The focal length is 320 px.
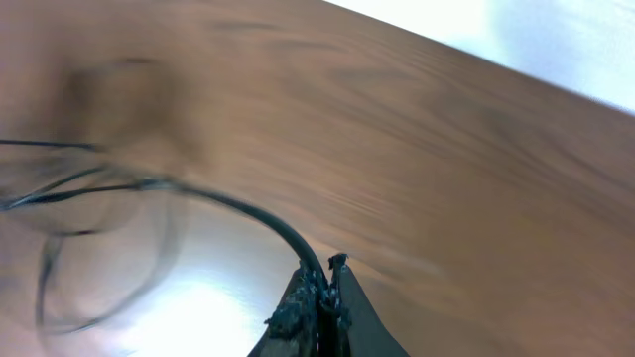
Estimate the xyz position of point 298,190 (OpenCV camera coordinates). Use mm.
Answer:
(-22, 19, 440)

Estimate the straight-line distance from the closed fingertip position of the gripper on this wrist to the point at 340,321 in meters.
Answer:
0.03

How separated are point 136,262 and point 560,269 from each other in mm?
562

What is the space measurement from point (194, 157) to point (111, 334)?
25.9 cm

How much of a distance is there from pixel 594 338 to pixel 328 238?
0.36m

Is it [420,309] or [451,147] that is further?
[451,147]

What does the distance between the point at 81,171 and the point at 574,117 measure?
2.285ft

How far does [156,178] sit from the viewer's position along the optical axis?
44.7 cm

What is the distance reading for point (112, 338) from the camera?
420mm

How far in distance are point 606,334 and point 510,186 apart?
8.47 inches

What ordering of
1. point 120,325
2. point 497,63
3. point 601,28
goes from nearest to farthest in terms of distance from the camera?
point 601,28 → point 120,325 → point 497,63

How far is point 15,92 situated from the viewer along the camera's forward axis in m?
0.47

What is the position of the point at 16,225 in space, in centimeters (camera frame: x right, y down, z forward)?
(-41.5, 6.8, 44.4)

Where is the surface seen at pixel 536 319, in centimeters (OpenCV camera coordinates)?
(28.5, 18.4, 40.9)

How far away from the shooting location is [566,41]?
37.9cm

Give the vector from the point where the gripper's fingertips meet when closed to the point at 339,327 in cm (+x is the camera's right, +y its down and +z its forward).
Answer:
(0.5, -0.5, -3.0)

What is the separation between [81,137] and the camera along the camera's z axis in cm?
45.8

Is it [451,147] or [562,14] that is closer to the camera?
[562,14]

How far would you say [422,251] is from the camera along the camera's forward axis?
1.393 ft

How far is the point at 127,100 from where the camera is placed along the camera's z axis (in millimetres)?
464

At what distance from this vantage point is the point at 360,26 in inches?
18.54

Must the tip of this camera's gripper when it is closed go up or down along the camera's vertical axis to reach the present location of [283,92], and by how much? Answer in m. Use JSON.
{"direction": "up", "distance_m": 0.155}

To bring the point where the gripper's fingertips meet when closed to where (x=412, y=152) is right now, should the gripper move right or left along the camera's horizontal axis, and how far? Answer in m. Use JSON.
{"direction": "right", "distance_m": 0.135}

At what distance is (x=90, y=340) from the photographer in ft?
1.38

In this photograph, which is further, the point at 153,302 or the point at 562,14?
the point at 153,302

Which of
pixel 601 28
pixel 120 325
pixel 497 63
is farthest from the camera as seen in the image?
pixel 497 63

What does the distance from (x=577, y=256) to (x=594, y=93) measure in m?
0.22
